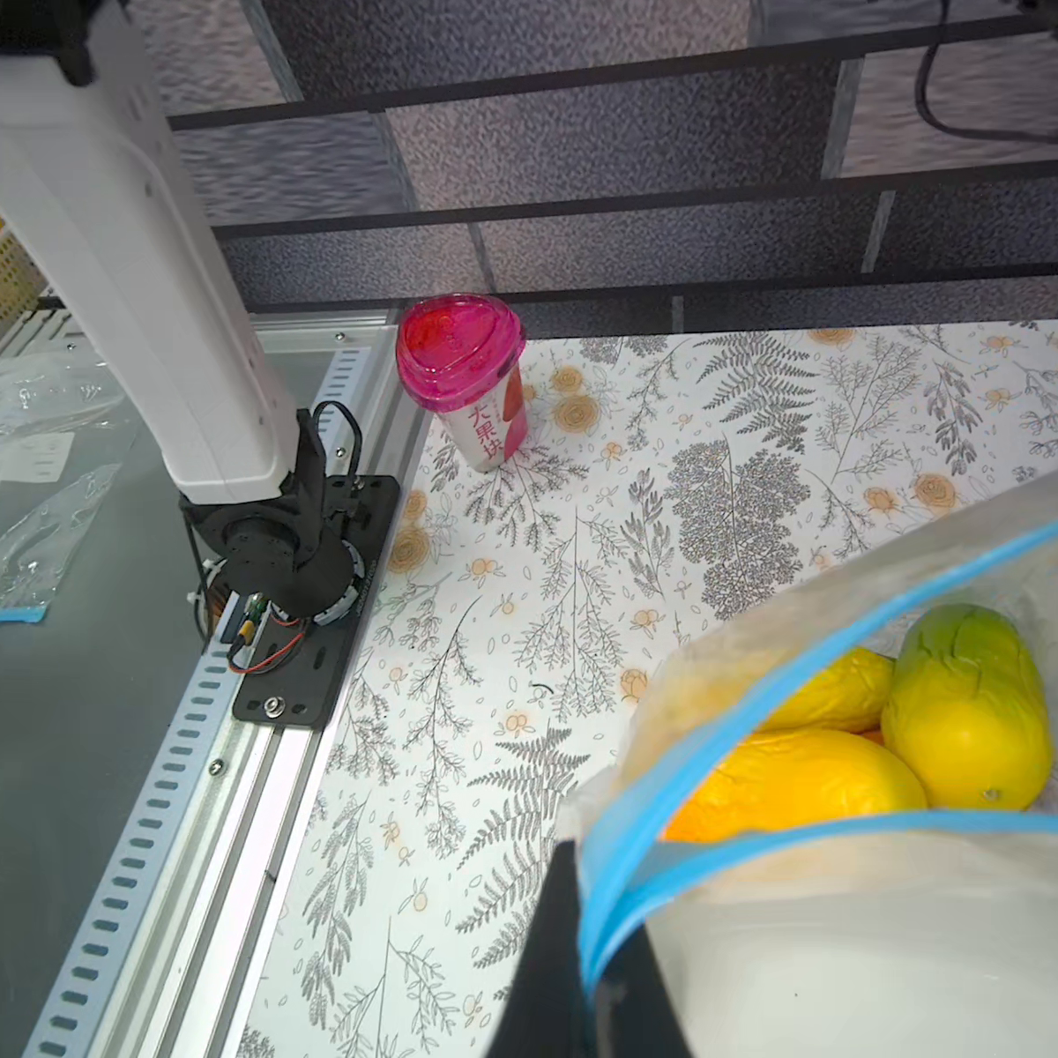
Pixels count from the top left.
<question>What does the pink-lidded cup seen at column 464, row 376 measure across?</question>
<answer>8.7 cm</answer>
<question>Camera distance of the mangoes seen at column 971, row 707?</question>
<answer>25.8 cm</answer>
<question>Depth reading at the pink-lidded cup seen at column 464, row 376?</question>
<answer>41.0 cm</answer>
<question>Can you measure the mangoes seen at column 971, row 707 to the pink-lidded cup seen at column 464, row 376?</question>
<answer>33.9 cm</answer>
